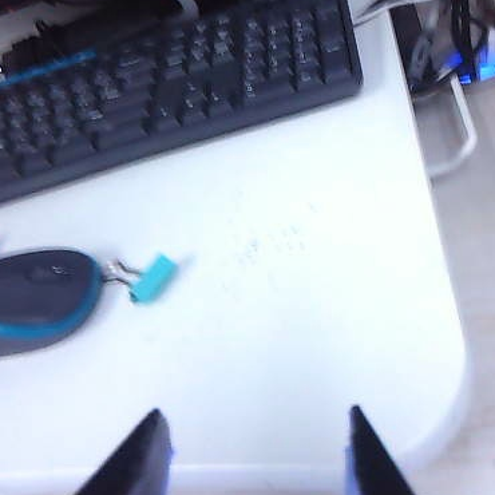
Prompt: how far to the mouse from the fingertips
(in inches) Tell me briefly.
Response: The mouse is located 10.1 inches from the end effector's fingertips.

